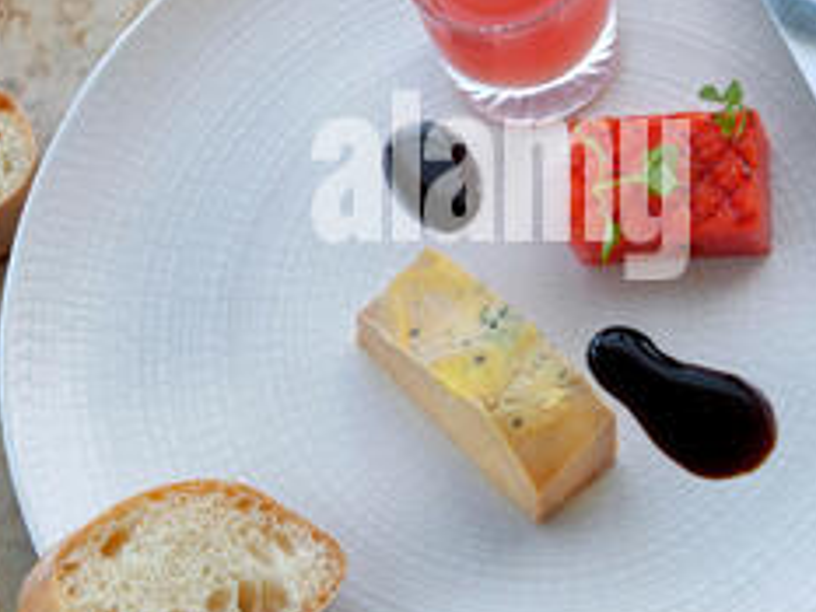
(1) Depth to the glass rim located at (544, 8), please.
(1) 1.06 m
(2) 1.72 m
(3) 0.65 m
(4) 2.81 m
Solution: 3
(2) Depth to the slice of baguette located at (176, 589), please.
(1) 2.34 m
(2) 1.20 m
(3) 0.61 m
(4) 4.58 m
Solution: 3
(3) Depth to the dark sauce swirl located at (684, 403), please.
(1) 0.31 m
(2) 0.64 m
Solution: 2
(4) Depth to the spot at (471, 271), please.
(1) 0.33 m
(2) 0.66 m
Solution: 2
